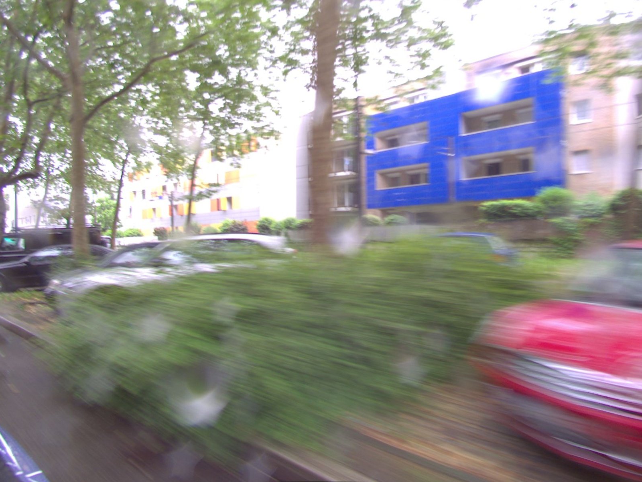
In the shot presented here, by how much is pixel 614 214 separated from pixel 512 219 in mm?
4239

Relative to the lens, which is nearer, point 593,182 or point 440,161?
point 593,182

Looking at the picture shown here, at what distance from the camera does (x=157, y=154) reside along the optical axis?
2985cm

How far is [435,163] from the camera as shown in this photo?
26621 mm

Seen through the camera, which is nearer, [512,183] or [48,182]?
[512,183]

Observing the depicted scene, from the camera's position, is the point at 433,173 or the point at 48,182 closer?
the point at 433,173

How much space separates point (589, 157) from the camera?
73.9 feet

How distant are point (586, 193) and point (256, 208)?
2827 centimetres

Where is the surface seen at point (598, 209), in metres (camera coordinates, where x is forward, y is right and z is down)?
(18.57, 12.85, -1.44)

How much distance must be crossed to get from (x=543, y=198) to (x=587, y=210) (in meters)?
1.95

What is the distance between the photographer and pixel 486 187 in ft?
80.5

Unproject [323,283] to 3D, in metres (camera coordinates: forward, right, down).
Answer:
(4.21, 0.03, 0.44)

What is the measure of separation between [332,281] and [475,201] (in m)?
23.4

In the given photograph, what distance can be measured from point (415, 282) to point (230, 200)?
42447 mm

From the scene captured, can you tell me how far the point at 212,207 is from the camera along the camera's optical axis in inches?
1808

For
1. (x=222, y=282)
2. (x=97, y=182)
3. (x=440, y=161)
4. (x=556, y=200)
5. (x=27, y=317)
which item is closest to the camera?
(x=222, y=282)

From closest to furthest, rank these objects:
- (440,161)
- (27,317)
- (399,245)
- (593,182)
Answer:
(399,245)
(27,317)
(593,182)
(440,161)

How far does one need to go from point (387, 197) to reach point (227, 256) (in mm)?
25315

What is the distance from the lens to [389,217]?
31.0m

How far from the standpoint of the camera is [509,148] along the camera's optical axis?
2362cm

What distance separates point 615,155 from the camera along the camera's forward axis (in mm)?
21666

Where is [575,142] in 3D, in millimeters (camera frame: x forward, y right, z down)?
(22830, 14465, -5449)

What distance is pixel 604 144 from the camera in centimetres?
2196
